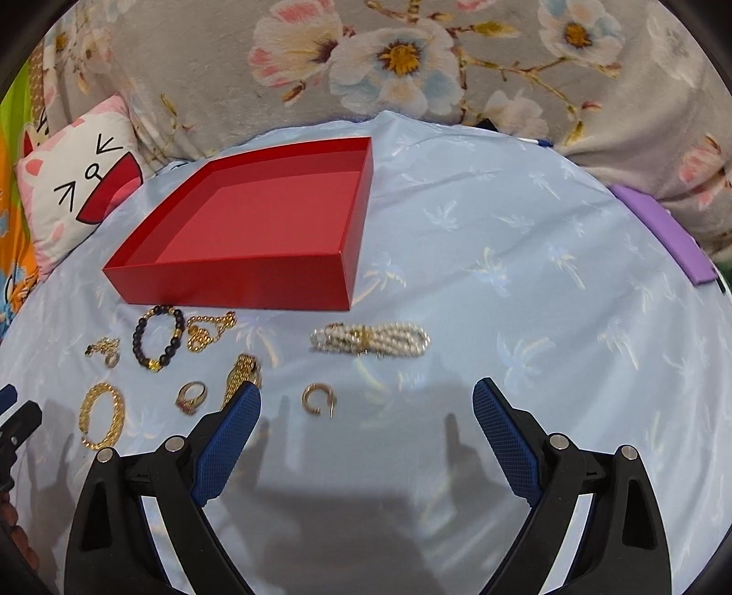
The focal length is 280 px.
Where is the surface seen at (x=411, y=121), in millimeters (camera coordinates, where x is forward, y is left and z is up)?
(385, -70, 302)

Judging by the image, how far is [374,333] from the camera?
0.546 feet

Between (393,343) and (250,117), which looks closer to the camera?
(393,343)

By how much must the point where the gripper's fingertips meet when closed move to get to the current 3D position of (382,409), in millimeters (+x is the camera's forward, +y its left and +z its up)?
(15, -7, -17)

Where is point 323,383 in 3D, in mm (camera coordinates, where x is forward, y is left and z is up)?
(157, 25, -43)

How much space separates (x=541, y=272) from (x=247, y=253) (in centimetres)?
26.3

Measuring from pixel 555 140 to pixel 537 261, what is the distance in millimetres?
371

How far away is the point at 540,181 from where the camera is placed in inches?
11.85

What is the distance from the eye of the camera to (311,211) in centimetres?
28.3

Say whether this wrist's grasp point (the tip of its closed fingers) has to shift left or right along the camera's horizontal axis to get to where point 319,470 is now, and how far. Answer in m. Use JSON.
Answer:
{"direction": "left", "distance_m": 0.025}

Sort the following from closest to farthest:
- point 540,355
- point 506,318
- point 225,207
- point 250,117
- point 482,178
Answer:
1. point 540,355
2. point 506,318
3. point 482,178
4. point 225,207
5. point 250,117

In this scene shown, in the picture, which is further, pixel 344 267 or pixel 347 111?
pixel 347 111

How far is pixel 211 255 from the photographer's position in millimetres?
248

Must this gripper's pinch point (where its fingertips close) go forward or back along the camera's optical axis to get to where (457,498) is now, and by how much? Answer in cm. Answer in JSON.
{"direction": "back", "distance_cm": 2.1}

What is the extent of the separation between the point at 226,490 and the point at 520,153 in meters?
0.48

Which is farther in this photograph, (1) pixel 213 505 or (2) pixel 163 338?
(2) pixel 163 338

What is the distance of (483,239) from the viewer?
23.9cm

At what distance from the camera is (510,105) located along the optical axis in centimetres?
34.9

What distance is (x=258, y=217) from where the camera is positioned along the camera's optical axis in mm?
287

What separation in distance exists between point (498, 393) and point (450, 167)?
311mm

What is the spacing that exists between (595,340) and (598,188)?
35.3cm

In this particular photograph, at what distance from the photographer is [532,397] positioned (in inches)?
5.44

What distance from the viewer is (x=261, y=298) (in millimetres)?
187

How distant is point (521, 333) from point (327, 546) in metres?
0.17

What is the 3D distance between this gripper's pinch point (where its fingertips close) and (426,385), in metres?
0.04

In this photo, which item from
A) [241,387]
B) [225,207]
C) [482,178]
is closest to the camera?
[241,387]

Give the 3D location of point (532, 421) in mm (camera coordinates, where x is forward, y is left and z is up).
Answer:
(77, -55, -38)
